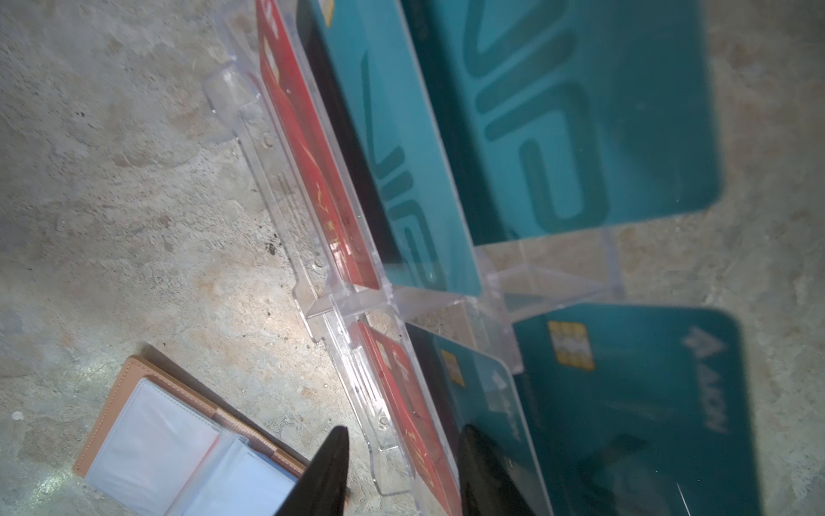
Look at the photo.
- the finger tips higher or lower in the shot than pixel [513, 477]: higher
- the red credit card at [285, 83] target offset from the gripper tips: left by 3.4 cm / up by 9.8 cm / forward by 4.6 cm
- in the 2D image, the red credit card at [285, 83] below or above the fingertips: above
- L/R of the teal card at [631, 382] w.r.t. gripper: right
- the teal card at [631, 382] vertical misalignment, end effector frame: up by 4.4 cm
